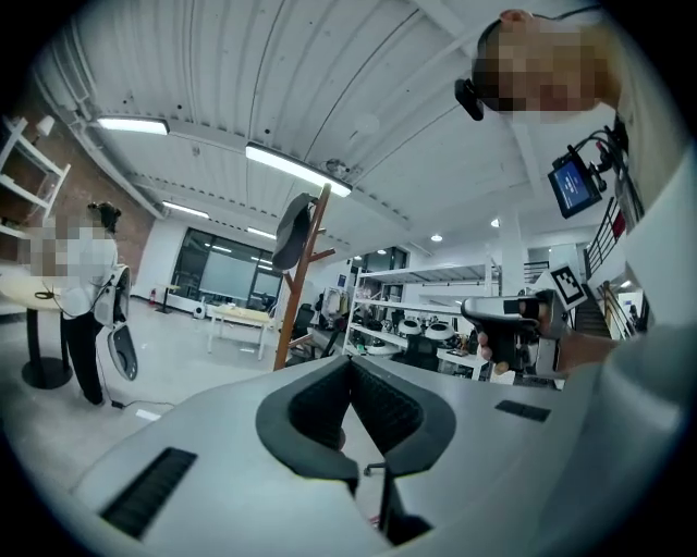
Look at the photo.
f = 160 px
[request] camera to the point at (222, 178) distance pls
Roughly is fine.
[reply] It's roughly 2.2 m from the lens.
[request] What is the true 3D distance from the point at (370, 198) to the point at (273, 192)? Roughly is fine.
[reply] About 1.6 m, straight-line.
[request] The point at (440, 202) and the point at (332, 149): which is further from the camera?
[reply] The more distant is the point at (440, 202).
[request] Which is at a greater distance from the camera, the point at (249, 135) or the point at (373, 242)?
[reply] The point at (373, 242) is the more distant one.
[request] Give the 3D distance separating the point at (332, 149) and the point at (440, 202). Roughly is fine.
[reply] It comes to 1.6 m.
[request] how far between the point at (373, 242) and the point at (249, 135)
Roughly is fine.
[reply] About 2.9 m, straight-line.
